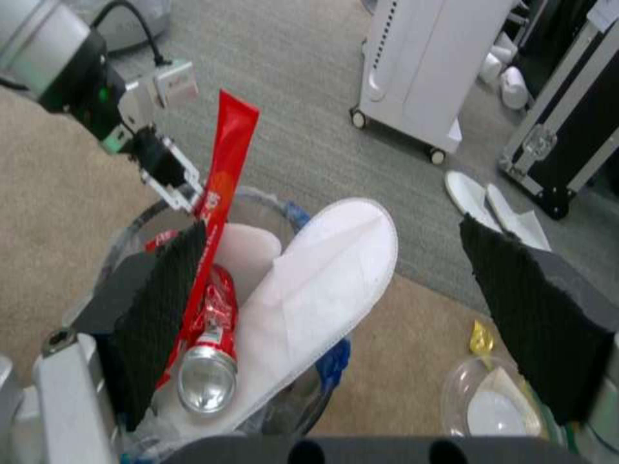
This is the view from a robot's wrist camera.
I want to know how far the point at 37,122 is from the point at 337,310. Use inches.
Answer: 30.8 in
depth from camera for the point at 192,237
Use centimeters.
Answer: 11.6 cm
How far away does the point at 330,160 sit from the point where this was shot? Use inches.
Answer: 36.1 in
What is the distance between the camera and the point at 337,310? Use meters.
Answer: 0.296 m
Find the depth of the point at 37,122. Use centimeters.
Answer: 69.6 cm
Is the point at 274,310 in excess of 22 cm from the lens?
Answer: yes
